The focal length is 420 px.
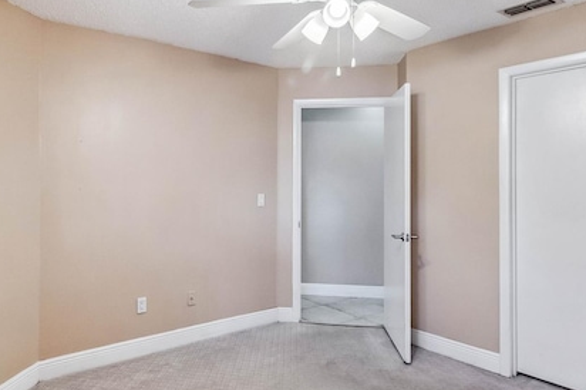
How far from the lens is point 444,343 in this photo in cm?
327

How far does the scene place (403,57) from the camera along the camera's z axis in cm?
361

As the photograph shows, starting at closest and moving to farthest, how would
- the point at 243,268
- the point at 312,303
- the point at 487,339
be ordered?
the point at 487,339
the point at 243,268
the point at 312,303

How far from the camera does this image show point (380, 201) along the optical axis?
5009mm

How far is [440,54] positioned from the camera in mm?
3303

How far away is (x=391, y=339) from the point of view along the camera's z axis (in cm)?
353

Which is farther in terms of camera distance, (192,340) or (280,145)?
(280,145)

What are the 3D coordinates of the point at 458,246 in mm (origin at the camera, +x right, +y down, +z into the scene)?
(1187, 380, 3206)

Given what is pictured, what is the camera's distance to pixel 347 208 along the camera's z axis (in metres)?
5.02

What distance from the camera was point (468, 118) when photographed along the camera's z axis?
3.14 m

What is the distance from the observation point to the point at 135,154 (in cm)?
301

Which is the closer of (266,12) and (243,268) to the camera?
(266,12)

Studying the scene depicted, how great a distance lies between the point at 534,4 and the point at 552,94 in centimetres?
55

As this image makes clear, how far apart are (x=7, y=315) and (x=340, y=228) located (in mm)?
3511

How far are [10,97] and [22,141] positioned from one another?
0.85 feet

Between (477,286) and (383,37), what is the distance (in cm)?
188

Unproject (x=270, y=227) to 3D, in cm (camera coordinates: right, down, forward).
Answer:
(-21, 29, 385)

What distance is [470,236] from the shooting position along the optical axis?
3141 millimetres

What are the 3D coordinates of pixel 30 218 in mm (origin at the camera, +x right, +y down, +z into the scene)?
(-1619, 145, 2473)

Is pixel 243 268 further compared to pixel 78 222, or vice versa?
pixel 243 268

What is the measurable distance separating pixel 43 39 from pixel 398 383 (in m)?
3.15

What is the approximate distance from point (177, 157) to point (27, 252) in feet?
4.08

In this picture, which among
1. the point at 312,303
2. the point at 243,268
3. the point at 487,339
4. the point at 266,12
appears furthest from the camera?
the point at 312,303
